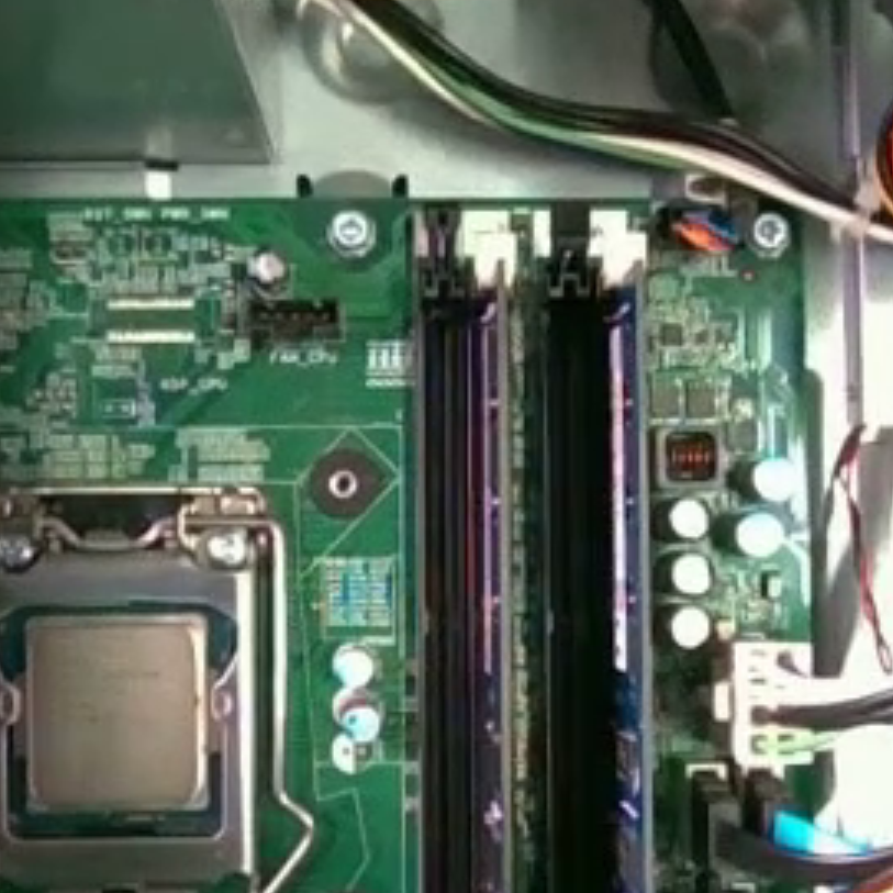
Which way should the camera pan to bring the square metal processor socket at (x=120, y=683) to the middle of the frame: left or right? Left
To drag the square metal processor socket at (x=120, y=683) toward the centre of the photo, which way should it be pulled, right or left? Right
